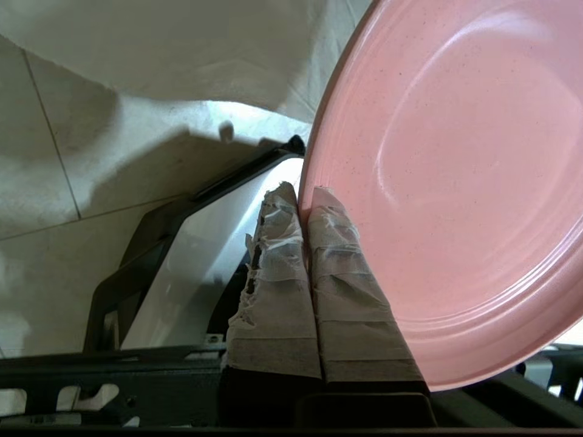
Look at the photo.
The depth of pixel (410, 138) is 15.7 centimeters.
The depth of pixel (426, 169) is 16.6 centimeters.
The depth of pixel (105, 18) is 52.3 centimeters.
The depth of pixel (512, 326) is 19.8 centimeters.
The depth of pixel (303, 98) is 69.2 centimeters.
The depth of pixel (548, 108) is 17.2 centimeters.
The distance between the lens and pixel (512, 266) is 20.2 centimeters.
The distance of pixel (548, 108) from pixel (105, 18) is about 55.1 centimeters.
